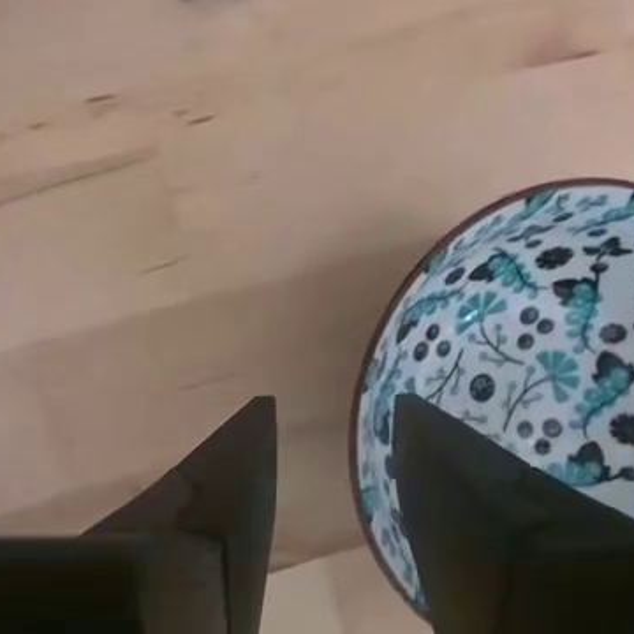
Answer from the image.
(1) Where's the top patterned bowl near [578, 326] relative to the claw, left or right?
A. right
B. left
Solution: A
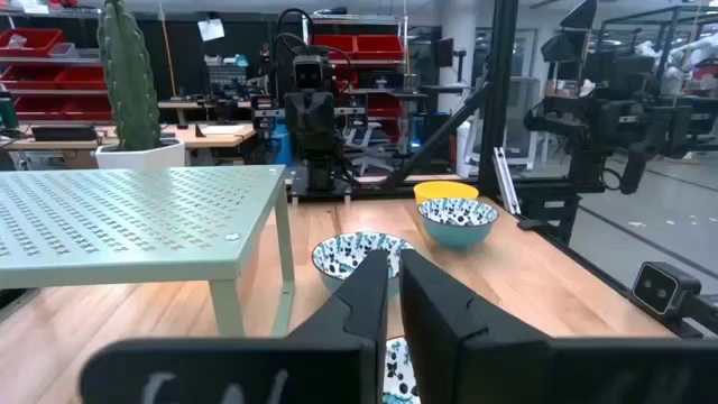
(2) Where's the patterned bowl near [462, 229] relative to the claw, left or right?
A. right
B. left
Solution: A
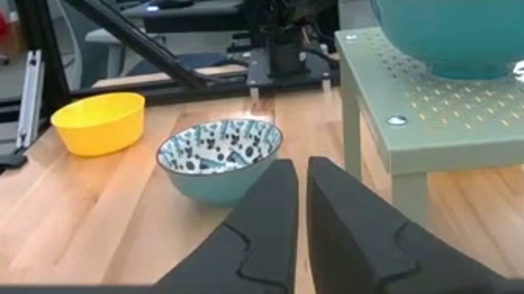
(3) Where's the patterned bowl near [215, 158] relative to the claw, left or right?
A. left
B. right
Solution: A
